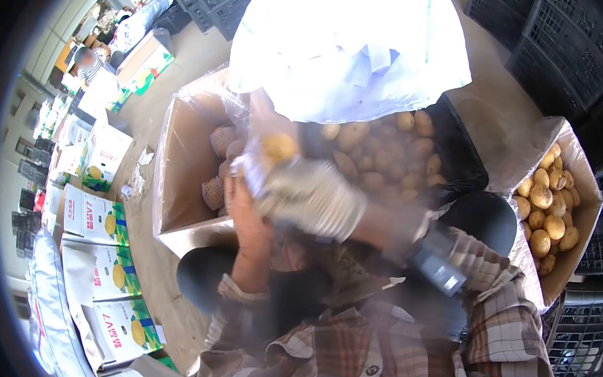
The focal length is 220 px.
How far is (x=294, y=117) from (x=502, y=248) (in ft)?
1.569

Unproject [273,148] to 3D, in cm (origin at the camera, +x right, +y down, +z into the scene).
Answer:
(-4.0, -5.7, 30.7)

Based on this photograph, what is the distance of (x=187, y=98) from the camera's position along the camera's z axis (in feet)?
1.984

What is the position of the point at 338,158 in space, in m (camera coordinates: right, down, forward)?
(0.093, -0.076, 0.547)

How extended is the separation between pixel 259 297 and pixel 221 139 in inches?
23.35

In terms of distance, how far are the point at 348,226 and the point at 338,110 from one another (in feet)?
1.151

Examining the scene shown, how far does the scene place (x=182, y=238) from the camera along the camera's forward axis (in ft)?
1.429

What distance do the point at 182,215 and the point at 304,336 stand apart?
481 mm

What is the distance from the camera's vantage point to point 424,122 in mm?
514

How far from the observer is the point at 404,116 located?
529 millimetres

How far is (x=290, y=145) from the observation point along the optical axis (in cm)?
32.6

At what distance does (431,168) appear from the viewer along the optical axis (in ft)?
1.744

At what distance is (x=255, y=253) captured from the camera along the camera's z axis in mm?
294

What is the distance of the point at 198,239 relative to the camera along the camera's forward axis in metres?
0.438

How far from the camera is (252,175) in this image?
10.28 inches

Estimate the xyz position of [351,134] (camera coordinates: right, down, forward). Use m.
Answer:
(0.132, -0.147, 0.565)
